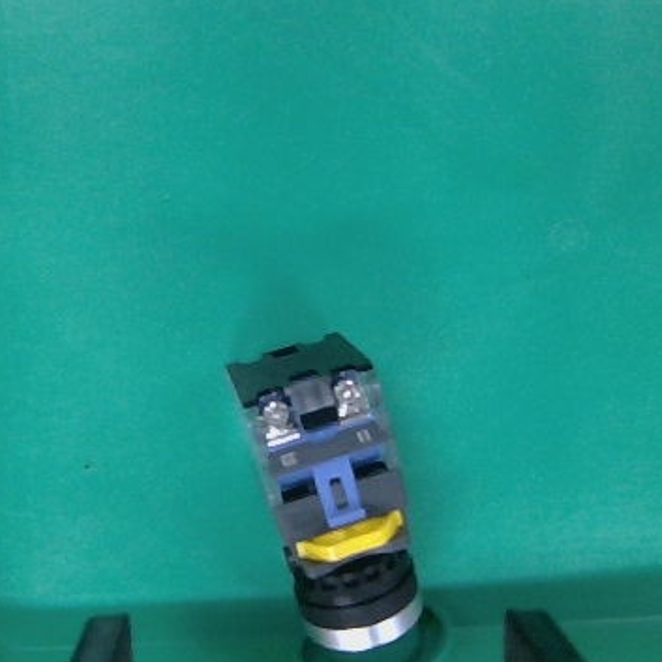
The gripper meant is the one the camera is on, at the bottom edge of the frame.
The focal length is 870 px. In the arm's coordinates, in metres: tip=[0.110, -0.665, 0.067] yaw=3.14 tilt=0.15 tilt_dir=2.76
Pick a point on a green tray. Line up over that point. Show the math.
Green tray: at (149, 137)
Spot straight below the gripper: (262, 520)
Offset right in the picture ≈ -0.025 m
Offset up in the picture ≈ 0.097 m
Picture right, in the arm's axes = (cos(yaw), sin(yaw)) = (cos(3.14), sin(3.14)) = (-1.000, 0.002)
Picture up, in the arm's axes = (-sin(yaw), cos(yaw)) = (-0.002, -1.000)
Move = offset right · picture right + offset up · picture up = -0.025 · (-1.000, 0.002) + 0.097 · (-0.002, -1.000) = (0.025, -0.097) m
New position = tip + move = (0.110, -0.665) + (0.025, -0.097) = (0.135, -0.762) m
Length of the move = √(0.025² + (-0.097)²) = 0.100 m
Lined up already (within 0.02 m)? 0.100 ≥ 0.02, so no
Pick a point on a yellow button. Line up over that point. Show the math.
Yellow button: at (366, 535)
Spot straight below the gripper: (262, 520)
Offset right in the picture ≈ 0.019 m
Offset up in the picture ≈ 0.009 m
Picture right, in the arm's axes = (cos(yaw), sin(yaw)) = (cos(3.14), sin(3.14)) = (-1.000, 0.002)
Picture up, in the arm's axes = (-sin(yaw), cos(yaw)) = (-0.002, -1.000)
Move = offset right · picture right + offset up · picture up = 0.019 · (-1.000, 0.002) + 0.009 · (-0.002, -1.000) = (-0.019, -0.009) m
New position = tip + move = (0.110, -0.665) + (-0.019, -0.009) = (0.091, -0.674) m
Length of the move = √((-0.019)² + (-0.009)²) = 0.021 m
Lined up already (within 0.02 m)? 0.021 ≥ 0.02, so no
